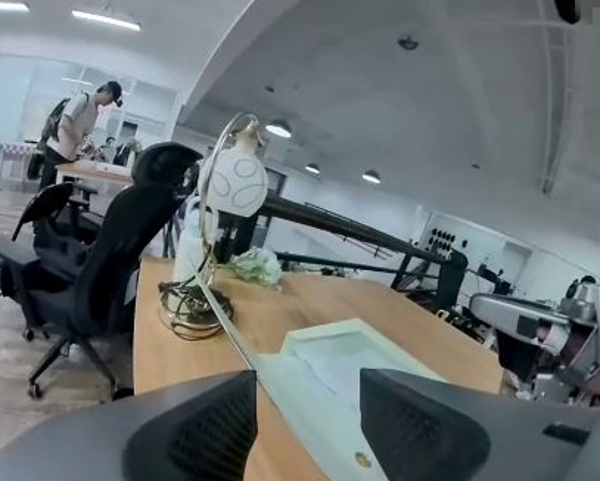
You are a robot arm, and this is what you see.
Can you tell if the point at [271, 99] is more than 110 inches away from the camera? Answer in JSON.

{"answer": true}

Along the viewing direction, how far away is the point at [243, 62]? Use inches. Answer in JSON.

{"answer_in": 157.7}

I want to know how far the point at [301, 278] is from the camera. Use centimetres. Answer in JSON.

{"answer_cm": 89.0}

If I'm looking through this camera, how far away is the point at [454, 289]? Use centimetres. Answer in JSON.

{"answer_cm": 192.6}

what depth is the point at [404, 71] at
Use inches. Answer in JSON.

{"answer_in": 115.4}

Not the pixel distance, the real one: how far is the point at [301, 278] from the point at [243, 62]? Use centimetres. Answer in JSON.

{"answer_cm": 512.6}

